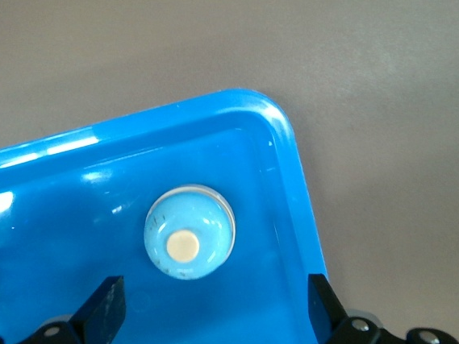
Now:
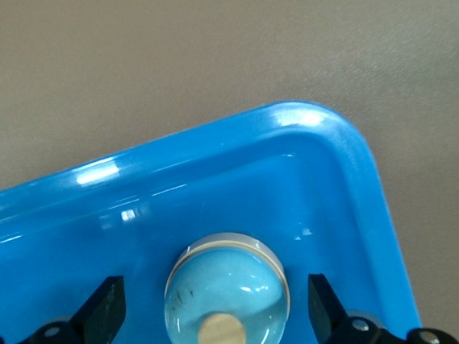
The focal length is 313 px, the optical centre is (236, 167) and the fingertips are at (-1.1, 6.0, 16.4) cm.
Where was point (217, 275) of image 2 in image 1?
[183, 208]
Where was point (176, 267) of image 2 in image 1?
[153, 205]
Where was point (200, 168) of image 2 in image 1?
[171, 135]
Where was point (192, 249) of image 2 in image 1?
[166, 193]
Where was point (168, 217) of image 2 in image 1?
[148, 171]
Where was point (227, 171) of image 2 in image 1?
[193, 139]
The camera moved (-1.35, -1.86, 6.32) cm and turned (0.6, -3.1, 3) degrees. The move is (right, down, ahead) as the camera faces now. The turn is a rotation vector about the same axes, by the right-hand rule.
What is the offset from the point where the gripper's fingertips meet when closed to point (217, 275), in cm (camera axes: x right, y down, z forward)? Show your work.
In image 1: (183, 208)
Lens distortion: small
Corrected for the turn = (183, 208) rotated by (-0.6, 3.1, -3) degrees = (202, 213)
Shift in y = 213 - 275 = -62 px
Pixels from centre = 213 - 167 = 46 px
Depth = (focal length · move down - pixels from centre · move ahead) / shift = (313 · (-1.86) - 46 · 6.32) / (-62) = (-582.18 - 290.72) / (-62) = -872.9 / (-62) = 14.1 cm
Right of the camera = (x - centre x) · depth / focal length = (217 - 236) · 14.1 / 313 = -0.9 cm
Down from the camera = (y - centre y) · depth / focal length = (275 - 167) · 14.1 / 313 = 4.9 cm
Offset = (right, down, depth) - fingertips = (-0.9, 4.9, 14.1) - (-1.1, 6.0, 16.4) = (0.2, -1.1, -2.3) cm
Between the fingers? maybe
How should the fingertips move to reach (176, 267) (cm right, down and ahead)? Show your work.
In image 1: (153, 205)
Lens distortion: small
Corrected for the turn = (153, 205) rotated by (-0.6, 3.1, -3) degrees = (173, 212)
Shift in y = 212 - 267 = -55 px
Pixels from centre = 212 - 167 = 45 px
Depth = (focal length · move down - pixels from centre · move ahead) / shift = (313 · (-1.86) - 45 · 6.32) / (-55) = (-582.18 - 284.4) / (-55) = -866.58 / (-55) = 15.8 cm
Right of the camera = (x - centre x) · depth / focal length = (176 - 236) · 15.8 / 313 = -3.0 cm
Down from the camera = (y - centre y) · depth / focal length = (267 - 167) · 15.8 / 313 = 5.0 cm
Offset = (right, down, depth) - fingertips = (-3.0, 5.0, 15.8) - (-1.1, 6.0, 16.4) = (-1.9, -1.0, -0.6) cm
Between the fingers? maybe
